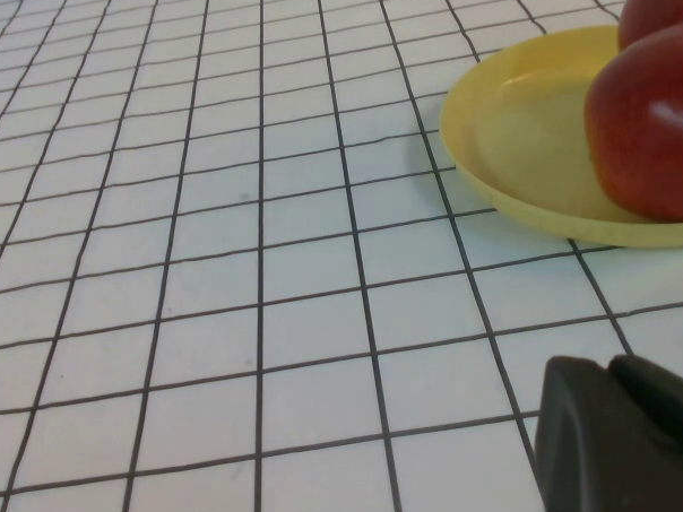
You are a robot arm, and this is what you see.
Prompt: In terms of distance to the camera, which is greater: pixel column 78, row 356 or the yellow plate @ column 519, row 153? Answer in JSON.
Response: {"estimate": "yellow plate @ column 519, row 153"}

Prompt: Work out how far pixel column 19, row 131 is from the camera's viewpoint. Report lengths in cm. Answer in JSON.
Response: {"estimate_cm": 48.0}

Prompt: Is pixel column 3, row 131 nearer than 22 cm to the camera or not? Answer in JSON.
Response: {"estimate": false}

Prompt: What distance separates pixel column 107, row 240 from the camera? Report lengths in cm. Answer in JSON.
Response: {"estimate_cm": 37.1}

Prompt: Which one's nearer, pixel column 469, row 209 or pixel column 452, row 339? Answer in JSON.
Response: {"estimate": "pixel column 452, row 339"}

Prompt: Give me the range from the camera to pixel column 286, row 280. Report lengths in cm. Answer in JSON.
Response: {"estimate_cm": 32.6}

